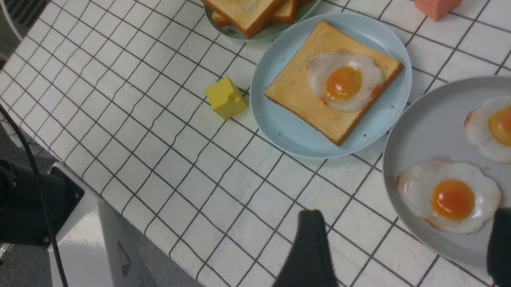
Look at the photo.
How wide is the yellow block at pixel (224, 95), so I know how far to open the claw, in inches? 1.7
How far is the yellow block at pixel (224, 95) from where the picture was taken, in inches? 17.7
